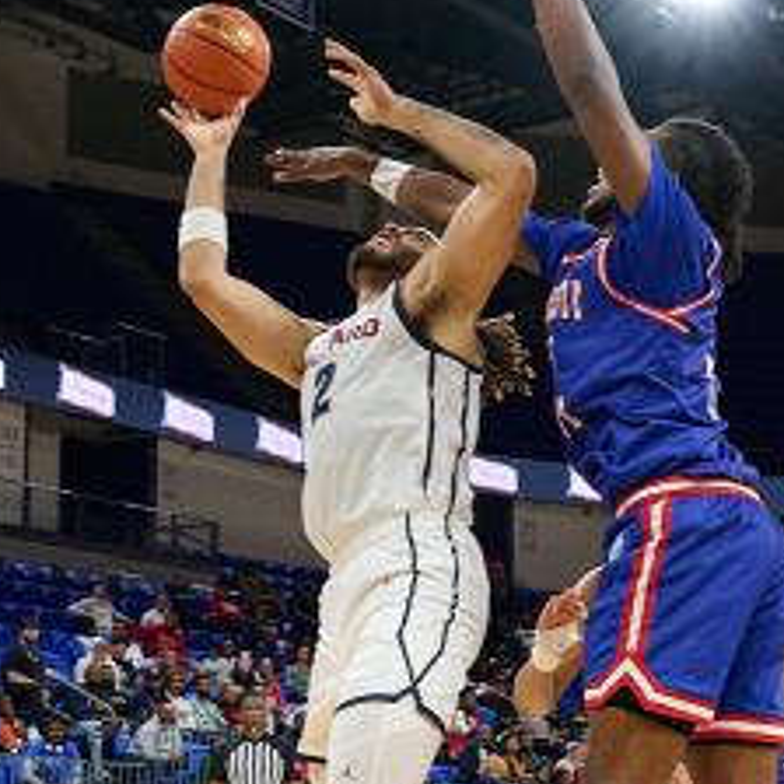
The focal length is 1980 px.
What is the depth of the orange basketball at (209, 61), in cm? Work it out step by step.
Edges: (214, 2), (214, 119)
Actual size ≈ 31.3 cm
Size in pixels = 119 - 2 = 117 px
Distance from the camera = focal length × actual size / size in pixels = 1980 × 31.3 / 117 = 529.7 cm
